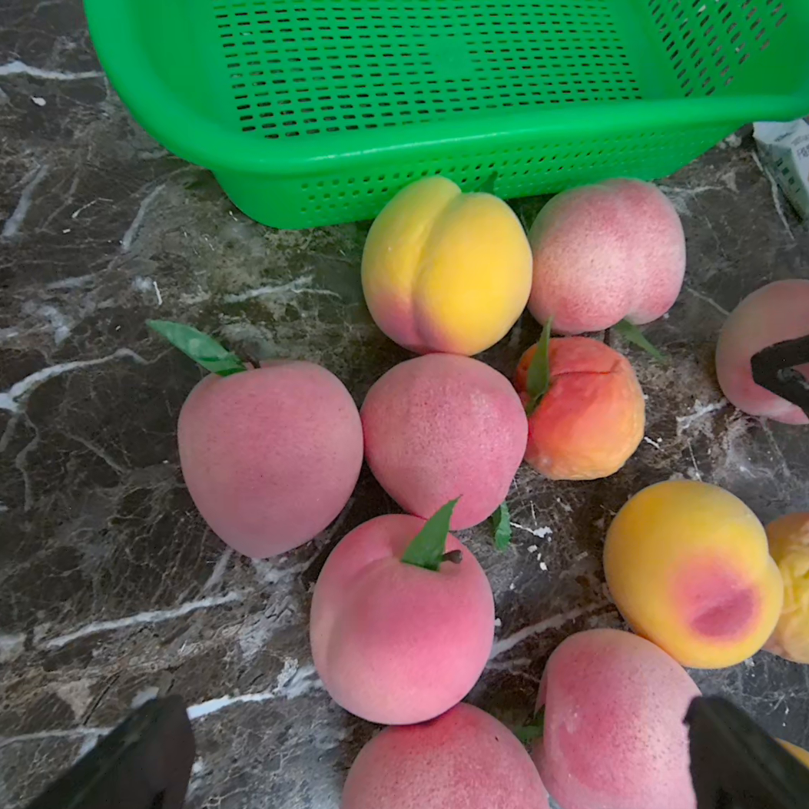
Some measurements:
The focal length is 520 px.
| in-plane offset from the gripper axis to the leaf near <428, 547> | 3 millimetres left, 44 millimetres down |
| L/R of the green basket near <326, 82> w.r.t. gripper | Left |
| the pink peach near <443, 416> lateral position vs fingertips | 3 millimetres right |
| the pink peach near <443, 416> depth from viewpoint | 215 millimetres |
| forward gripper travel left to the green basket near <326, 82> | 302 millimetres |
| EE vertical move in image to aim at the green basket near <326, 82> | Up |
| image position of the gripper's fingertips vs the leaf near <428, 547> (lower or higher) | Lower |
